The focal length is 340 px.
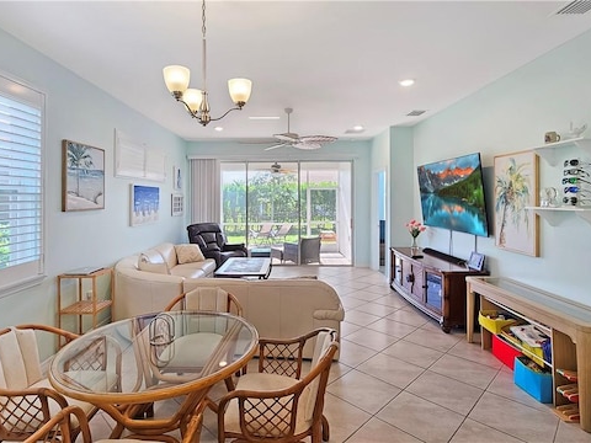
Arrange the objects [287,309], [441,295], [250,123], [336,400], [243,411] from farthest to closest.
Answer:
1. [250,123]
2. [441,295]
3. [287,309]
4. [336,400]
5. [243,411]

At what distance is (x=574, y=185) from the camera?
2752 millimetres

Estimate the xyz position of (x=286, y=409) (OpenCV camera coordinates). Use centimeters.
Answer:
(-5, 94, 169)

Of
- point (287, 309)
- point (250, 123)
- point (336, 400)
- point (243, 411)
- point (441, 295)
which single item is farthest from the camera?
point (250, 123)

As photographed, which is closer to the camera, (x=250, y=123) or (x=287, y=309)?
(x=287, y=309)

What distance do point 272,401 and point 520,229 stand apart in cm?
302

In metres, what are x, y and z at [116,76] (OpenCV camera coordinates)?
(-1.91, -1.54, 3.49)

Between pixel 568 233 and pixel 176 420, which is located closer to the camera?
pixel 176 420

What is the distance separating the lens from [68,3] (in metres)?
2.14

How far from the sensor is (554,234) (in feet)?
10.1

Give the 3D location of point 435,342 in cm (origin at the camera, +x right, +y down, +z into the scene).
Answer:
(149, 130, 368)

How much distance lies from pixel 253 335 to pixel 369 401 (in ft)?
3.79

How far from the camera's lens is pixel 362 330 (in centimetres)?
399

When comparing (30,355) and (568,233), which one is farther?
(568,233)

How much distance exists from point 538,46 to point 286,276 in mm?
5089

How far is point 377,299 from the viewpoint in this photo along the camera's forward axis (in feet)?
17.2

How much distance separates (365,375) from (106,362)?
206 centimetres

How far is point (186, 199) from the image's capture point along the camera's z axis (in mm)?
7446

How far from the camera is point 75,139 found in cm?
344

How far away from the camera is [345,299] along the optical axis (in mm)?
5220

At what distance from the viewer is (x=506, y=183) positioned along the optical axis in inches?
144

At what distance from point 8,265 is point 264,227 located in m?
5.47

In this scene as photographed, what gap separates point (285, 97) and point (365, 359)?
3.17 meters
